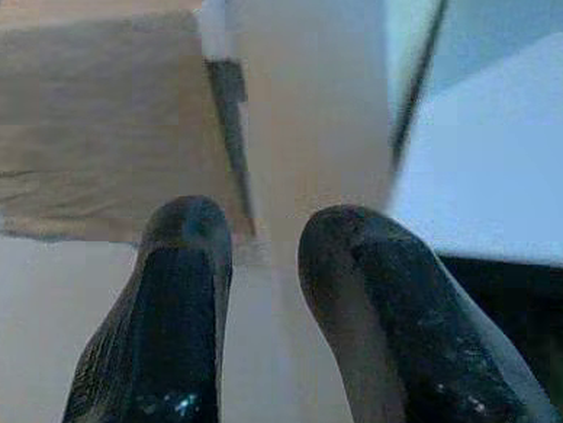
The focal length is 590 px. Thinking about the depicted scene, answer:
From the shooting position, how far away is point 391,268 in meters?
0.075

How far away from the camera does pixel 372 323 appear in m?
0.072

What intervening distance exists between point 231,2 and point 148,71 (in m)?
0.092

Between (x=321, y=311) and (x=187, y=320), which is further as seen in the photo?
(x=321, y=311)

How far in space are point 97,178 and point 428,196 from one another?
32.9 cm

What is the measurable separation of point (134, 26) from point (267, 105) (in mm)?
110

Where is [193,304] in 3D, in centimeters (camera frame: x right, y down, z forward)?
(-1.0, 1.1, 6.7)

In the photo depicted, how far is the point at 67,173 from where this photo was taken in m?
0.510

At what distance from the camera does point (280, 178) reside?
42.6 cm

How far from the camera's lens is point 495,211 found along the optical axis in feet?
0.796

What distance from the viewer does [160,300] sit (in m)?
0.067

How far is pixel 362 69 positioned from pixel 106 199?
0.272 metres

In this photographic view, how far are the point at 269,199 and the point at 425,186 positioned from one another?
190 mm

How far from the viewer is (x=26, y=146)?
1.661 feet

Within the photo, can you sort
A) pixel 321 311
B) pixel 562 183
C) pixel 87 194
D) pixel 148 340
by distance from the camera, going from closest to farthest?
1. pixel 148 340
2. pixel 321 311
3. pixel 562 183
4. pixel 87 194

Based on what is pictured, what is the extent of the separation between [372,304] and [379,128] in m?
0.308

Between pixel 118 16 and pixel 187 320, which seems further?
pixel 118 16

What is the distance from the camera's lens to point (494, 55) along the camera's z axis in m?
0.389

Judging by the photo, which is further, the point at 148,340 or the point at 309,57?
the point at 309,57

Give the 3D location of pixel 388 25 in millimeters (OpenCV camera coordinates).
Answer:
(60, -105, 334)

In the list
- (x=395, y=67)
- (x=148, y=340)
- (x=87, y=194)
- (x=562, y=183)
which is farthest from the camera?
(x=87, y=194)

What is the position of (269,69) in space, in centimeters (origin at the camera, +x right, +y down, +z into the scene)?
(-0.8, -9.2, 37.6)

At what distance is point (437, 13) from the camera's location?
19.46 inches
